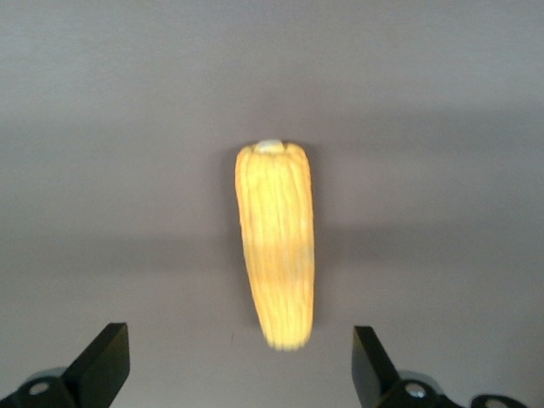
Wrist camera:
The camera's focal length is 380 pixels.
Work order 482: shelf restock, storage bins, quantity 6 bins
**From where this photo was taken, how far away is the corn near 277,238? Roughly is fine.**
25 centimetres

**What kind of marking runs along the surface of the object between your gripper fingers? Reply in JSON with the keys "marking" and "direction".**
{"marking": "thin lines or rows", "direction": "lengthwise"}

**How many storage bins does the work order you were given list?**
6 bins

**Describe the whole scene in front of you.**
A yellow, tapered object that looks like an ear of corn lies on a plain grey surface, with its narrower end towards the bottom of the view. Two dark gripper fingers reach in from the lower left and lower right corners. Soft, blurry shadows fall across the surface, and nothing else is lying on it.

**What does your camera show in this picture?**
It shows a yellow ear of corn, or something shaped like one, on a bare grey surface, with your two dark gripper fingers at the lower corners.

